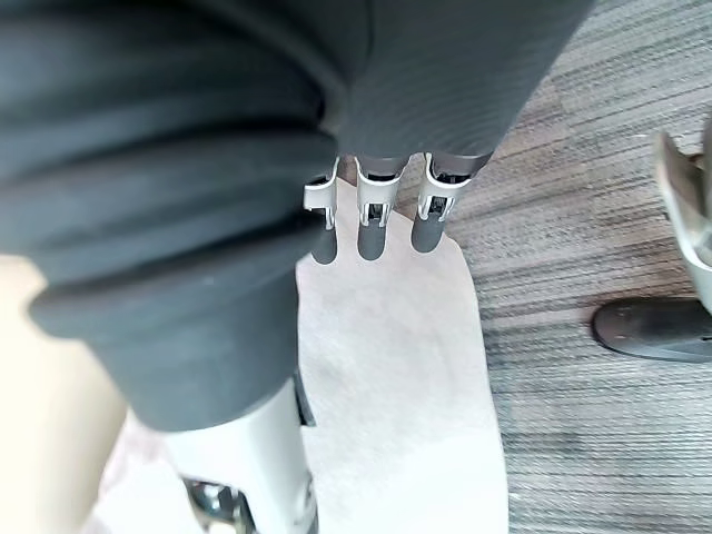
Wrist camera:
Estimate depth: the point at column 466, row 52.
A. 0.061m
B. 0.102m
A
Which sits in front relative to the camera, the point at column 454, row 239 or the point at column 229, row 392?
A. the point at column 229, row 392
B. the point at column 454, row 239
A
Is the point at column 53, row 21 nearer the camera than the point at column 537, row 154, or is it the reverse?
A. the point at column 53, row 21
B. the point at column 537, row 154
A
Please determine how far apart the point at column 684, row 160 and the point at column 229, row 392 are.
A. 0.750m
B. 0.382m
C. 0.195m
C
